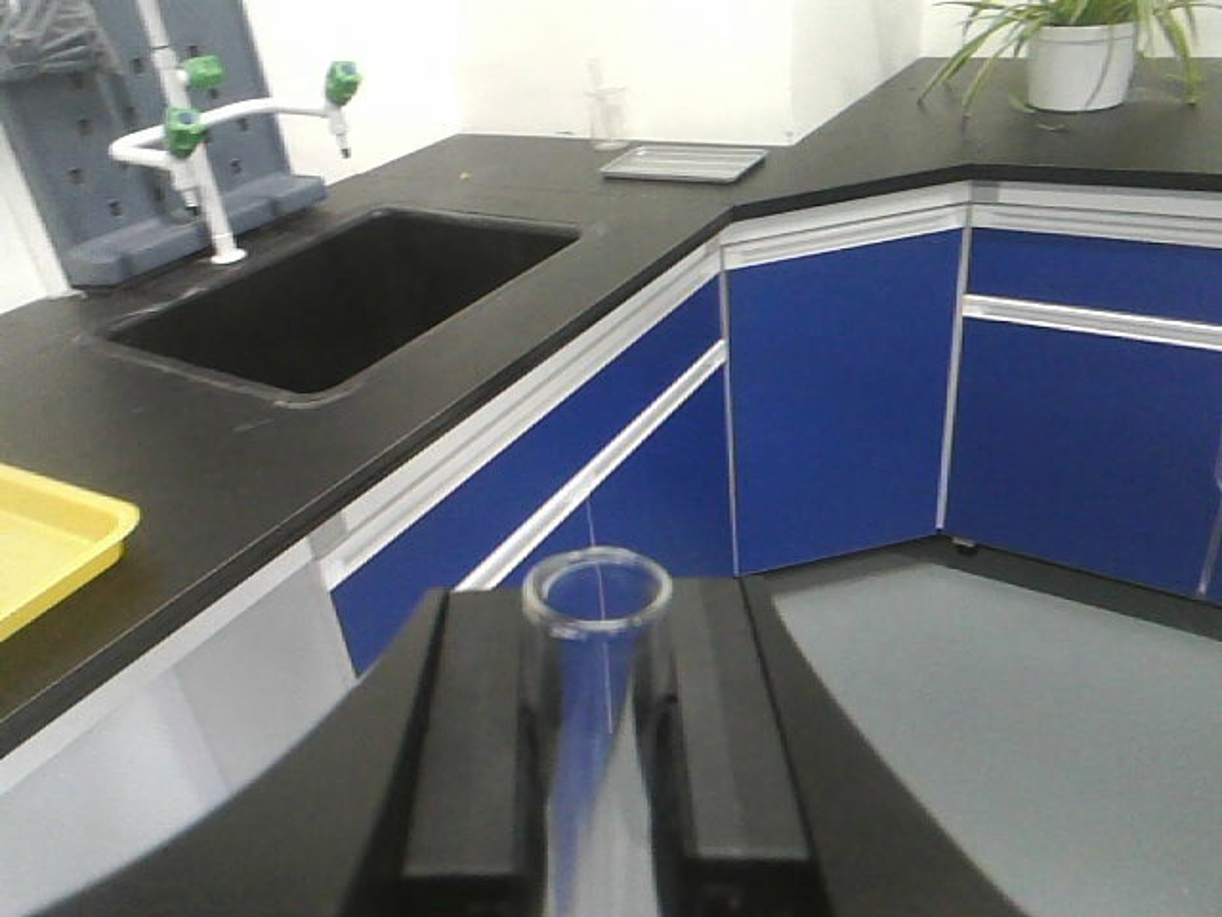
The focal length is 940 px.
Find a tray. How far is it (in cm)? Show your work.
Location: (663, 163)
Edge pixels: (612, 162), (755, 165)
Apparent size = sqrt((755 - 612)^2 + (165 - 162)^2) = 143 px
Physical size ≈ 23.6 cm
Depth = focal length * physical size / apparent size = 940 * 23.6 / 143 = 155.1 cm
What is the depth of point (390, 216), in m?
1.464
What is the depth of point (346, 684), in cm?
88.8
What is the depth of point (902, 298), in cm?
144.9
